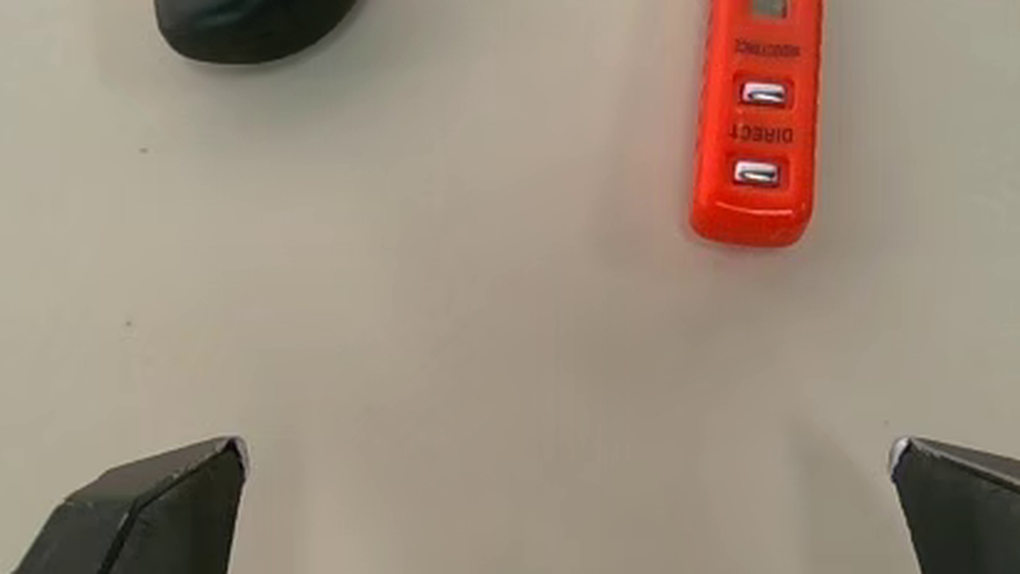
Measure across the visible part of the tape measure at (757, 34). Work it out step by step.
Real size ≈ 1.6 cm
Endpoints: (711, 30), (819, 40)
Apparent size = √((819 − 711)² + (40 − 30)²) = 108 px
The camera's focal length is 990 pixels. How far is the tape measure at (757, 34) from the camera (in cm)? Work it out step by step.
Depth = focal length × real size / apparent size = 990 × 1.6 / 108 = 14.7 cm
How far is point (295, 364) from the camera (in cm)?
14.9
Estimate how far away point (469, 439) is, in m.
0.145
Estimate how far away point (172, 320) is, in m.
0.152
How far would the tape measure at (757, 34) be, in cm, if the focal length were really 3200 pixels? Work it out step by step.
Depth = focal length × real size / apparent size = 3200 × 1.6 / 108 = 47.4 cm
